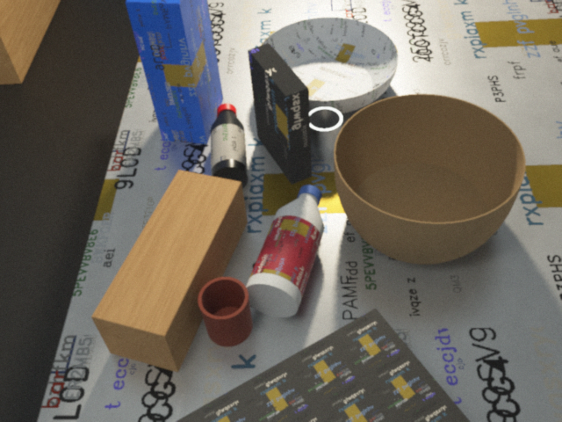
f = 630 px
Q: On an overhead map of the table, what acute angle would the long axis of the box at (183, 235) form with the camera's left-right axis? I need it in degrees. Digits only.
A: 72
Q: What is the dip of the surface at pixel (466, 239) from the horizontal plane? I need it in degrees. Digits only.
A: 84
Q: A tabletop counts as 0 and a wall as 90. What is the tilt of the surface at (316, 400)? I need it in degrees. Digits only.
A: 0
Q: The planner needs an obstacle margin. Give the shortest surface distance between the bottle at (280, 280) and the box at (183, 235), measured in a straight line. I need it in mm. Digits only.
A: 44
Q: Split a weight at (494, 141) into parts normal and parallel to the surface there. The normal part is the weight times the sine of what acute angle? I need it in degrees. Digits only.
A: 5
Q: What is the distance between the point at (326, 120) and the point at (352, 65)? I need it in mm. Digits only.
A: 178
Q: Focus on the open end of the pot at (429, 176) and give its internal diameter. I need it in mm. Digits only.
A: 220
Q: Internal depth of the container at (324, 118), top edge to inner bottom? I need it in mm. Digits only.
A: 49
